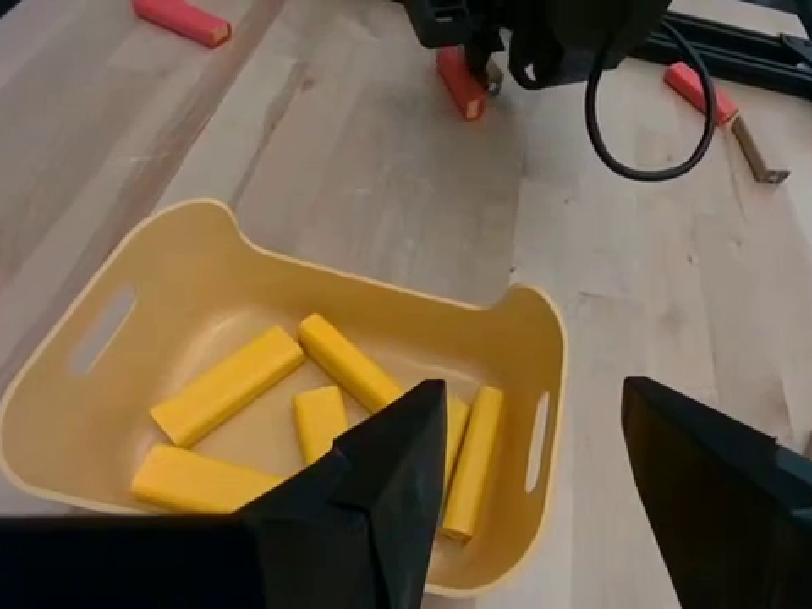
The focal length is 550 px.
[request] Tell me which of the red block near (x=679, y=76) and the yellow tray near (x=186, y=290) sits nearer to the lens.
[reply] the yellow tray
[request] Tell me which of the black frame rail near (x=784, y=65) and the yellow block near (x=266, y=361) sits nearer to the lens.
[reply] the yellow block
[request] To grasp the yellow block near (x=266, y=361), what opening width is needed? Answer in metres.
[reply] 0.025 metres
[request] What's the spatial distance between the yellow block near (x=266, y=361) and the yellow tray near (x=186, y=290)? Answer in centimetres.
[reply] 5.4 centimetres
